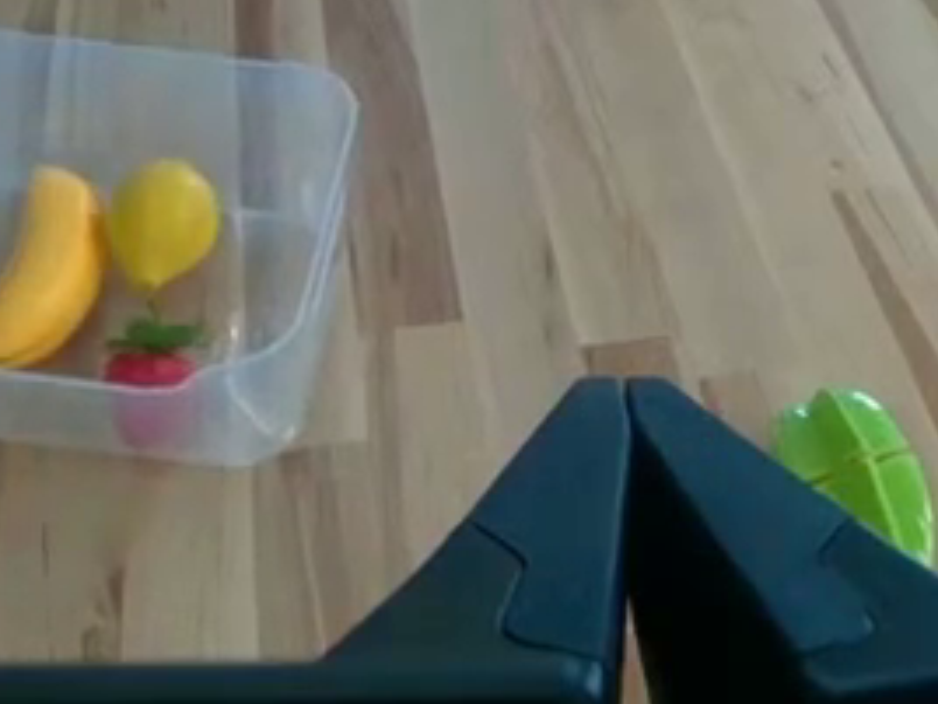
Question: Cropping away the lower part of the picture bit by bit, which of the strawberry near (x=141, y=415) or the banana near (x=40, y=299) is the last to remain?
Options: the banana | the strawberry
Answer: the banana

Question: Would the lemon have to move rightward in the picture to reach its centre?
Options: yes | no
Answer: yes

